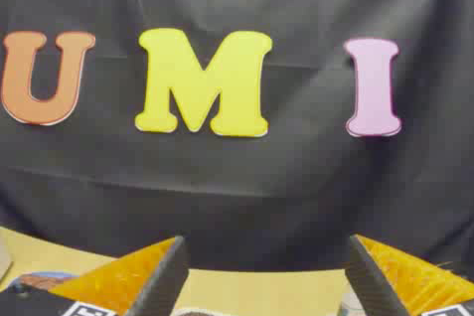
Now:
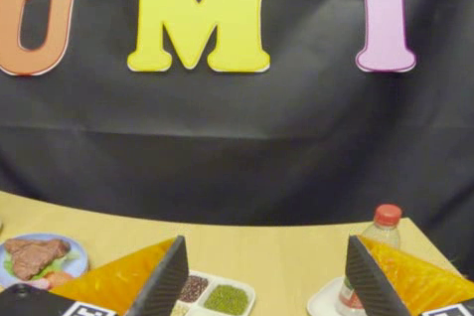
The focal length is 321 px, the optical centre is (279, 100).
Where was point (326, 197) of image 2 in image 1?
[318, 247]
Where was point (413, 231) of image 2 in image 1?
hidden
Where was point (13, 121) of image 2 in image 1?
[21, 166]
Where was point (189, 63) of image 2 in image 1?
[193, 126]
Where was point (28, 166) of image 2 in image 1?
[37, 209]
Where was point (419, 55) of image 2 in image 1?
[404, 119]
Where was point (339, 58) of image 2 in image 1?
[331, 124]
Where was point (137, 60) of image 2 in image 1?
[145, 120]
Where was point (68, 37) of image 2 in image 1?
[78, 92]
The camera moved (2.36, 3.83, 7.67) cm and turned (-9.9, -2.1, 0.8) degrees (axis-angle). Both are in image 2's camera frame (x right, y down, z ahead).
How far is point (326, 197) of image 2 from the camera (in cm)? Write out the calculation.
Same point in image 1: (318, 247)
Lens distortion: too large to triangulate
Depth by eye ≈ 78.9 cm
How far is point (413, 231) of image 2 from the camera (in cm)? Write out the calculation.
Same point in image 1: hidden, so can't triangulate
Depth by eye ≈ 60.0 cm
